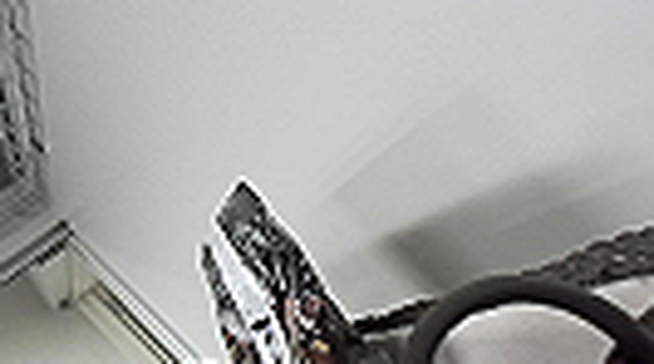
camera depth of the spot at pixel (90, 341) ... 2.628 m
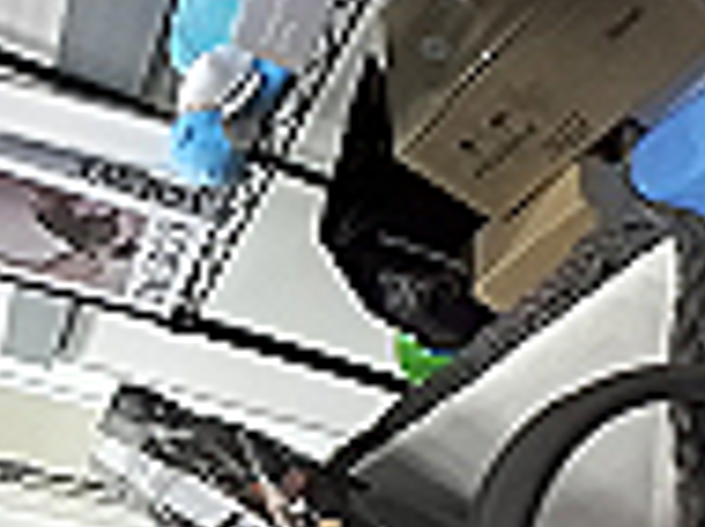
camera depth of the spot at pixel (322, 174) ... 1.046 m
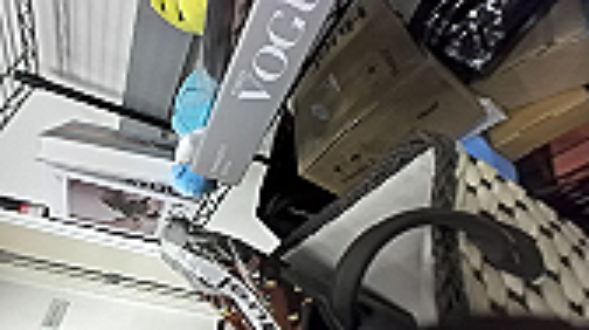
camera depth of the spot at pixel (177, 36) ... 0.669 m
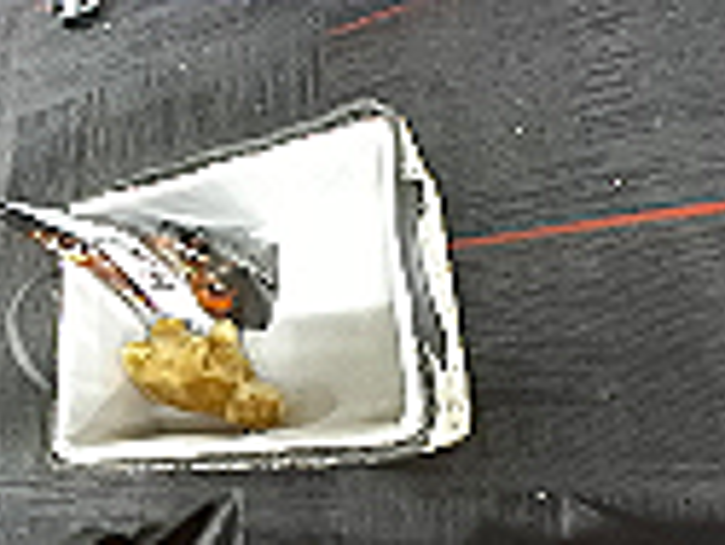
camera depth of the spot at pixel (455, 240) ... 0.561 m
